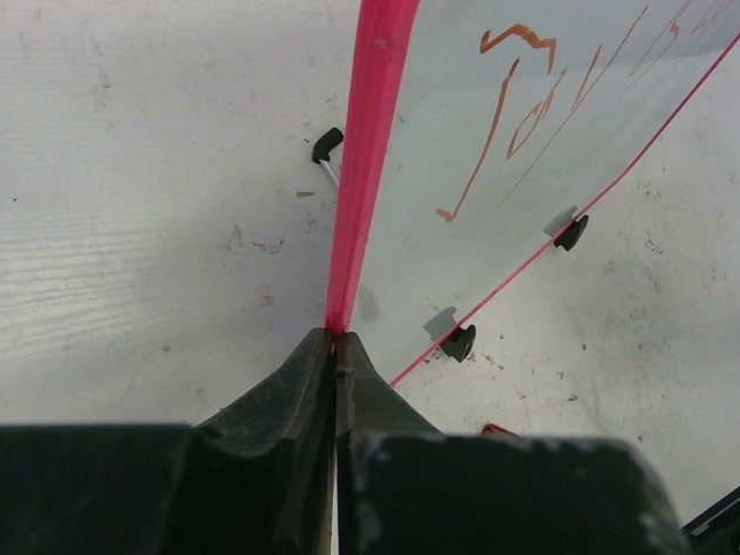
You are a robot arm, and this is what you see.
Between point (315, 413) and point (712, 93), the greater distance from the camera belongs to point (712, 93).
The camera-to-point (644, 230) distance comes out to 0.490 metres.
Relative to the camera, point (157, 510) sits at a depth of 0.032 metres.
